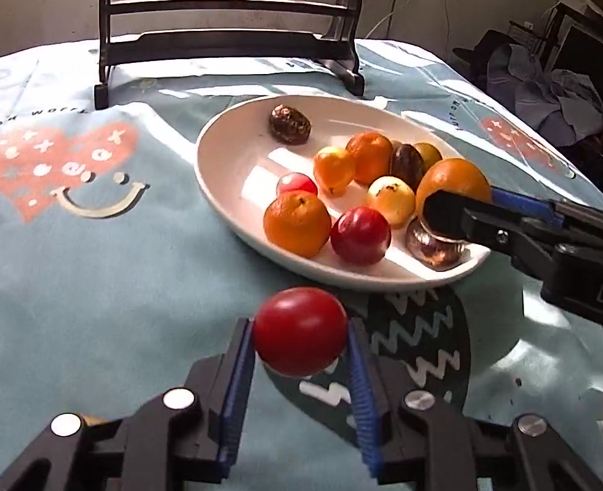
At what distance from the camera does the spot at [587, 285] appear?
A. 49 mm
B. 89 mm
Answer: B
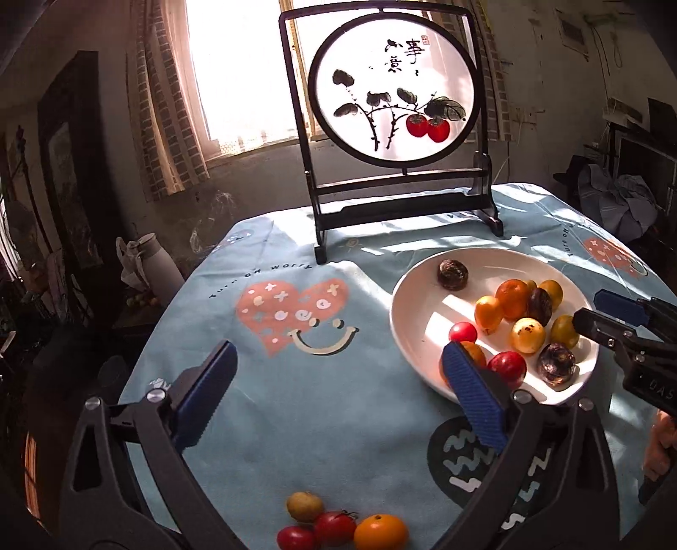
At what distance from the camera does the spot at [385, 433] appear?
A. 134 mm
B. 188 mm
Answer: B
